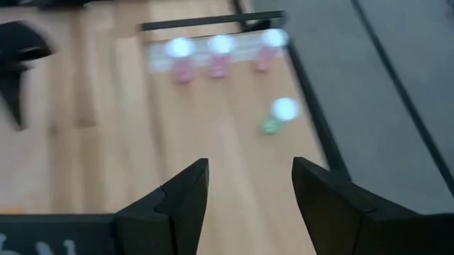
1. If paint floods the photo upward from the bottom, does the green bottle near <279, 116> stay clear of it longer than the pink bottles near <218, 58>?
no
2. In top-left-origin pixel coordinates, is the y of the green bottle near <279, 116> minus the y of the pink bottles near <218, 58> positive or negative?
positive
